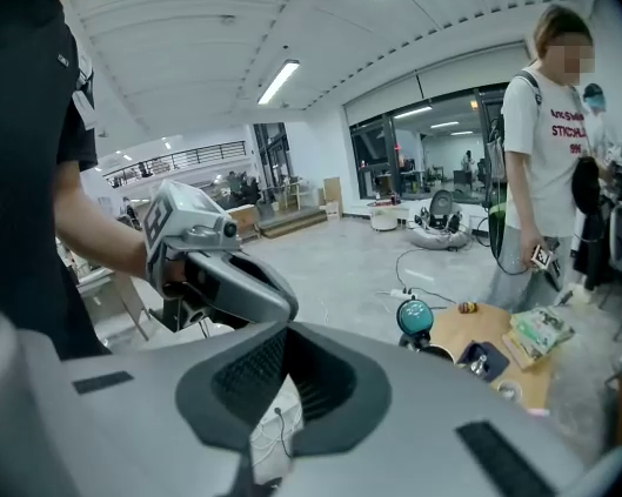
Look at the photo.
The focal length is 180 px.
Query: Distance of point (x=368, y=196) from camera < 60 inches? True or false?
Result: false
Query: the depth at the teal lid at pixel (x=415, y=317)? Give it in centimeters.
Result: 37.4 centimeters
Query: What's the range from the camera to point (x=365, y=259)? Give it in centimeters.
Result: 218.3 centimeters
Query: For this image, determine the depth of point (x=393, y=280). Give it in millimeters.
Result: 1667 millimeters
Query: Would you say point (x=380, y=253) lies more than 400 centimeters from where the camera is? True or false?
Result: false
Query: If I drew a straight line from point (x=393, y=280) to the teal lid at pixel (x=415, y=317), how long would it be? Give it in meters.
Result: 1.417 meters
